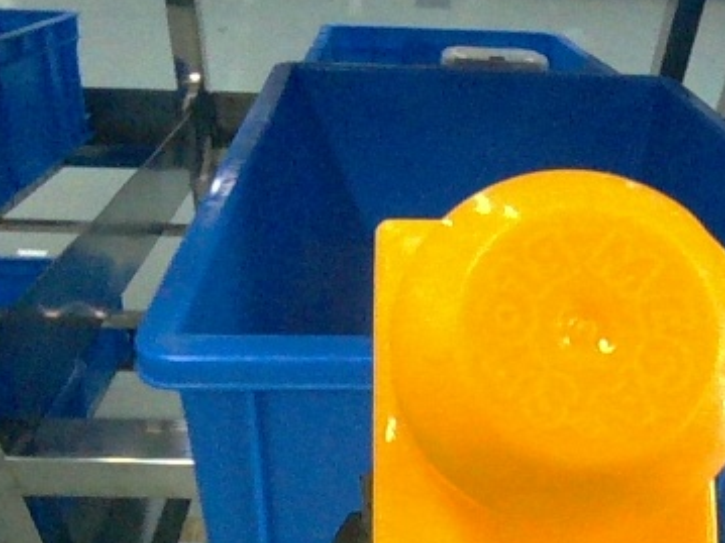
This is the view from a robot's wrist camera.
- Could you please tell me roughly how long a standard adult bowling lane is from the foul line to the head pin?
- It is about 18 metres, or 60 feet, long.
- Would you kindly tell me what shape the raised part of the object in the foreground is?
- The raised part is round, like a disc.
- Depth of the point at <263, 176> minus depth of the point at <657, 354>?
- 18.6 inches
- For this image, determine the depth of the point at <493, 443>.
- 2.4 inches
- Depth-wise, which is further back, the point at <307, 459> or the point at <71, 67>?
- The point at <71, 67>
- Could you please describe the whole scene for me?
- A glossy yellow-orange object fills the lower right of the view, close to the camera. Behind it is a large, open blue plastic bin, with more blue bins nearby. Metal rails and supports run along the left side, and the floor is pale.
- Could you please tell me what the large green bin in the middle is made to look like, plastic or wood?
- The large bin is actually blue rather than green, and it looks like plastic.
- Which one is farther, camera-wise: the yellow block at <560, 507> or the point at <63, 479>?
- The point at <63, 479>
